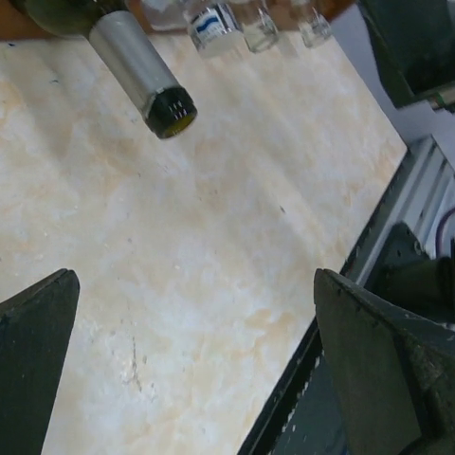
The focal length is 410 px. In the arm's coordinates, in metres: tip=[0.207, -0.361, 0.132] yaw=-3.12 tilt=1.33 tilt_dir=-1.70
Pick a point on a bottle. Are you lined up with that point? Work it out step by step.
Bottle: at (100, 19)
Going straight down, the gripper lands at: (88, 329)
Error right in the image ≈ -0.037 m (measured parallel to the ground, though from here the point appears right of the landing spot)
Error up in the image ≈ 0.151 m
Image right, in the arm's axes = (cos(yaw), sin(yaw)) = (cos(-3.12), sin(-3.12)) = (-1.000, -0.022)
Image up, in the arm's axes = (-sin(yaw), cos(yaw)) = (0.022, -1.000)
Move = error right × image right + error up × image up = -0.037 × (-1.000, -0.022) + 0.151 × (0.022, -1.000) = (0.040, -0.150) m
Goal = tip + move = (0.207, -0.361) + (0.040, -0.150) = (0.247, -0.511) m
Length of the move = √(0.040² + (-0.150)²) = 0.155 m
Lined up (within 0.02 m)? 0.155 ≥ 0.02, so no
